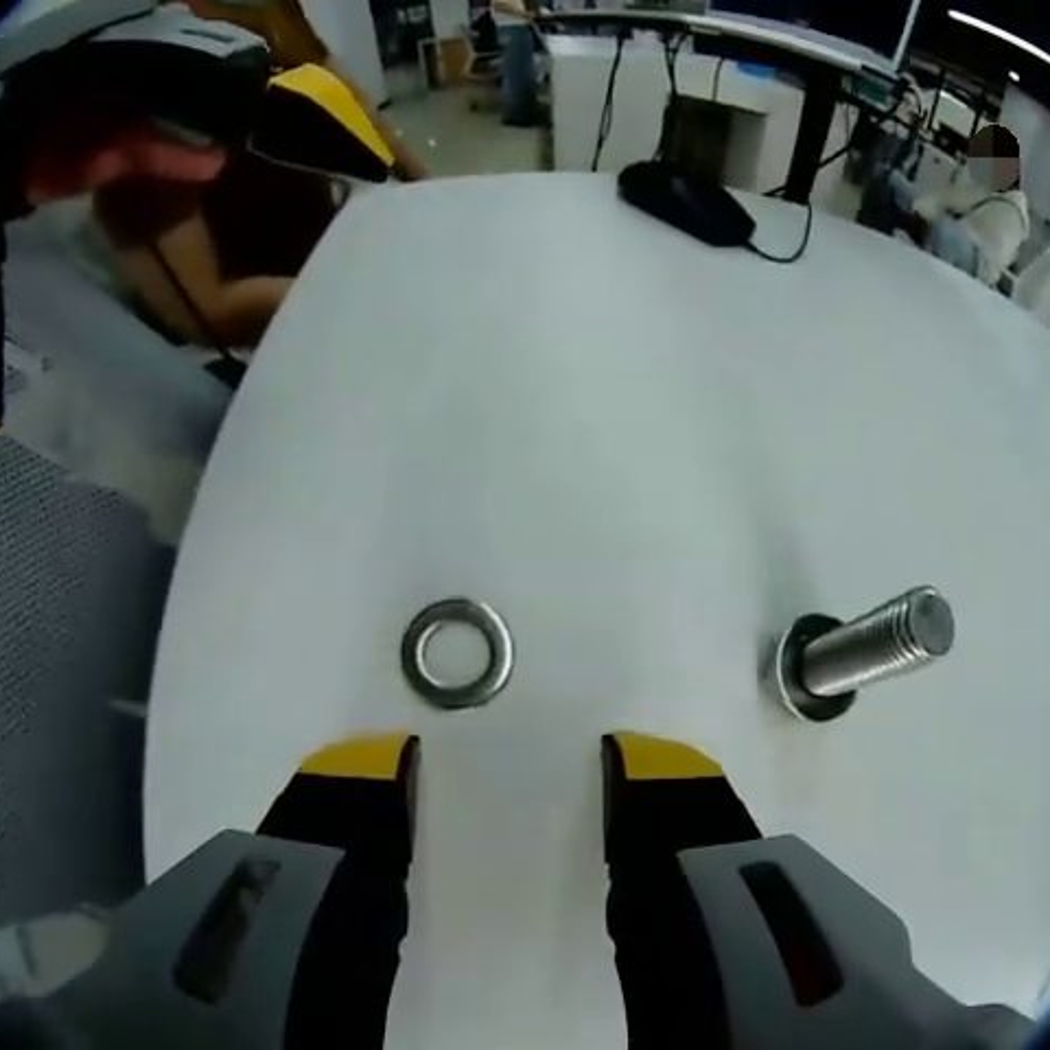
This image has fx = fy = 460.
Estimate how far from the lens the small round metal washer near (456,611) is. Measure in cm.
15.0 centimeters
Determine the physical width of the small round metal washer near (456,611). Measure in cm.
3.6 centimeters
